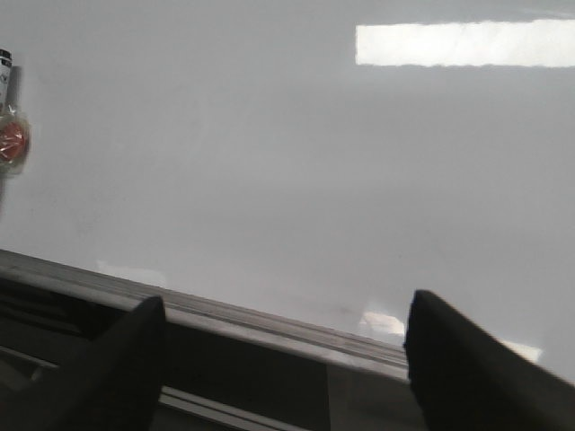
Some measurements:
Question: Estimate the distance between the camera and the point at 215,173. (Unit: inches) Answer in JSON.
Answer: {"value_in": 11.7}

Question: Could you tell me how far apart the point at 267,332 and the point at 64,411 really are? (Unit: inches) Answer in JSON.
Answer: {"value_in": 8.6}

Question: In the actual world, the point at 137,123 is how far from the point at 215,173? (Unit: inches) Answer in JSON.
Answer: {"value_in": 2.8}

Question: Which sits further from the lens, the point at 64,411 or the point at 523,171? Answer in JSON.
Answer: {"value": "point at 523,171"}

